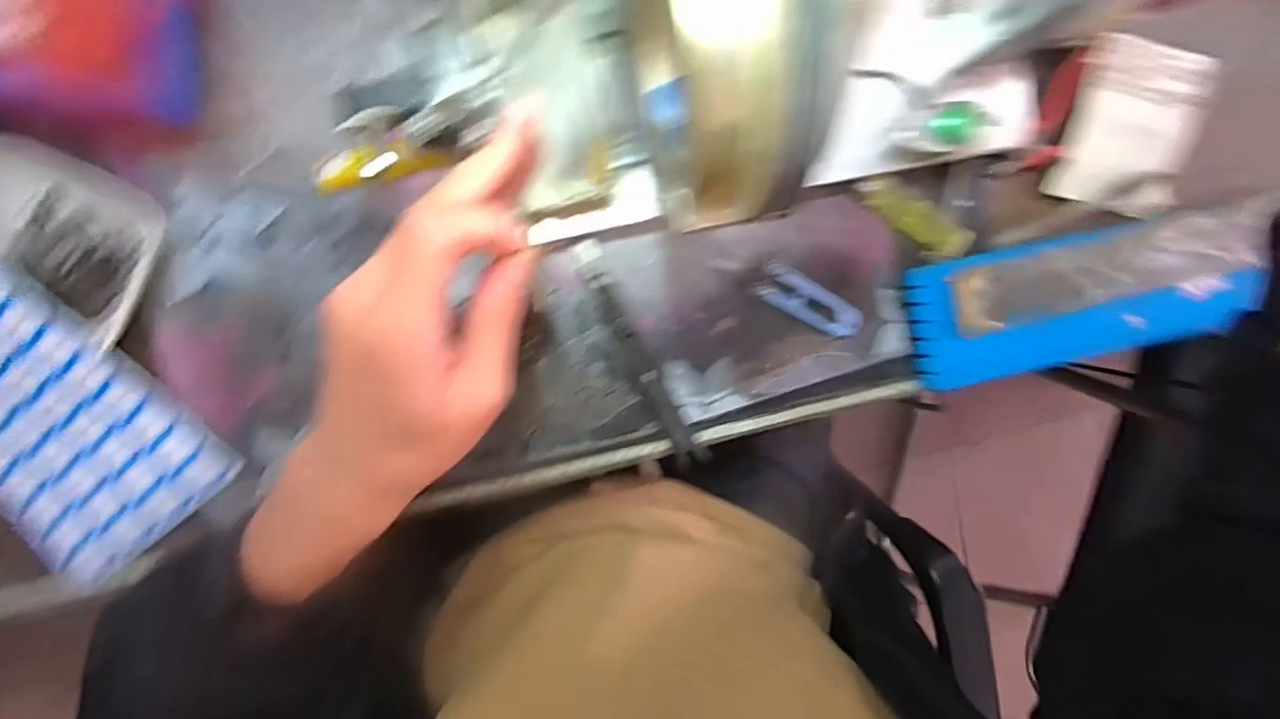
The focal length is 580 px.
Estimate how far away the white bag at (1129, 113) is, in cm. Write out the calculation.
Opposite edges: (1159, 42), (1099, 205)
True size ≈ 11.1 cm
Size in the image = √((1159 − 1099)² + (205 − 42)²) = 174 px
Depth = focal length × true size ÷ size in the image = 580 × 11.1 ÷ 174 = 37.0 cm
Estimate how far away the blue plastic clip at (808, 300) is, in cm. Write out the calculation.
Opposite edges: (763, 270), (863, 323)
True size ≈ 7.4 cm
Size in the image = √((863 − 763)² + (323 − 270)²) = 113 px
Depth = focal length × true size ÷ size in the image = 580 × 7.4 ÷ 113 = 38.0 cm
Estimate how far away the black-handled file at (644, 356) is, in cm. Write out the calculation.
Opposite edges: (579, 242), (694, 462)
True size ≈ 15.7 cm
Size in the image = √((694 − 579)² + (462 − 242)²) = 248 px
Depth = focal length × true size ÷ size in the image = 580 × 15.7 ÷ 248 = 36.7 cm
